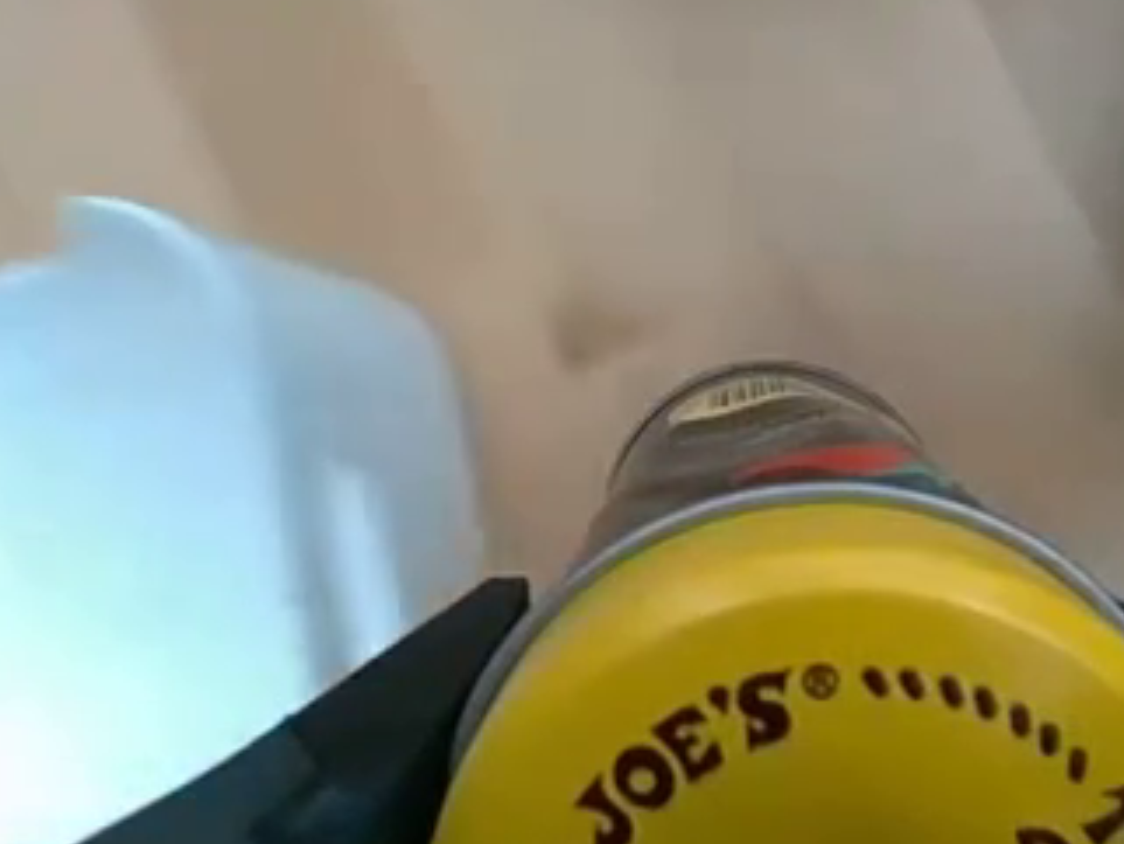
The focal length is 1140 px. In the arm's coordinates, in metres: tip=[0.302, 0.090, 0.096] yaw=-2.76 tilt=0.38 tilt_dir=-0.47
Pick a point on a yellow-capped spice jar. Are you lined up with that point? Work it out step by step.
Yellow-capped spice jar: at (838, 803)
Going straight down, the gripper lands at: (779, 628)
Error right in the image: about 0.010 m
Error up in the image: about -0.001 m
Image right, in the arm's axes = (cos(yaw), sin(yaw)) = (cos(-2.76), sin(-2.76)) = (-0.928, -0.372)
Image up, in the arm's axes = (-sin(yaw), cos(yaw)) = (0.372, -0.928)
Move = error right * image right + error up * image up = 0.010 * (-0.928, -0.372) + (-0.001) * (0.372, -0.928) = (-0.010, -0.003) m
Target = tip + move = (0.302, 0.090) + (-0.010, -0.003) = (0.292, 0.087) m
Length of the move = sqrt((-0.010)^2 + (-0.003)^2) = 0.010 m
Lined up (within 0.02 m)? 0.010 < 0.02, so yes
